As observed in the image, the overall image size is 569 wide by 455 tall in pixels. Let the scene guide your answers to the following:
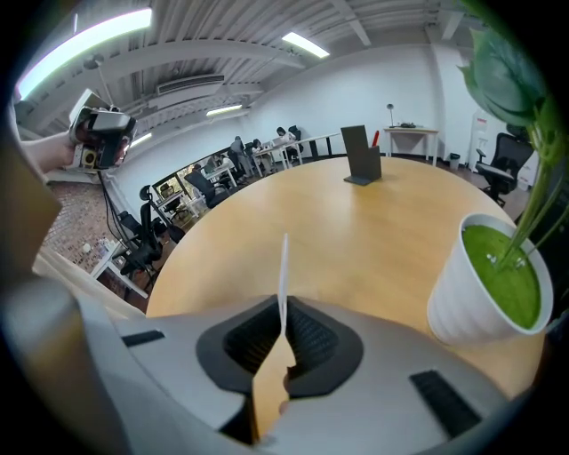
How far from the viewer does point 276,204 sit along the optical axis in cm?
40.5

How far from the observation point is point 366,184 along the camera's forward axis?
33.6 cm

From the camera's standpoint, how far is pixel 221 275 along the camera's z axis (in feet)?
0.777

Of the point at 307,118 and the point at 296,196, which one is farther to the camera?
the point at 307,118

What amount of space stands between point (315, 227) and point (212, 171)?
3.912 metres

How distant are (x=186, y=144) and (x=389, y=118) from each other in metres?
6.203

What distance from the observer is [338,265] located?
0.183 meters

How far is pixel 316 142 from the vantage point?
374.3 cm

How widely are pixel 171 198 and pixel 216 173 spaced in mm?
1241

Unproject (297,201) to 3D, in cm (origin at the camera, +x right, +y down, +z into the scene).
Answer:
(4.2, -7.2, 38.4)

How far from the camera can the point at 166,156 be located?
3.486 m

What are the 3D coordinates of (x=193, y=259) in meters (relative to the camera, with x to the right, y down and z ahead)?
(-0.237, 0.088, 0.310)

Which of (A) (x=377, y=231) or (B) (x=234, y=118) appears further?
(B) (x=234, y=118)

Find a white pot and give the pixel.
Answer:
[480,285]

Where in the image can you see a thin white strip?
[283,266]

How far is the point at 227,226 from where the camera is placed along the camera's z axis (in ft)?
1.302

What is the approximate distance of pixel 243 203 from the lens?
19.94 inches

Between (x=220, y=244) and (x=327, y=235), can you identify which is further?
(x=220, y=244)

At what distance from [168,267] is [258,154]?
3988 mm
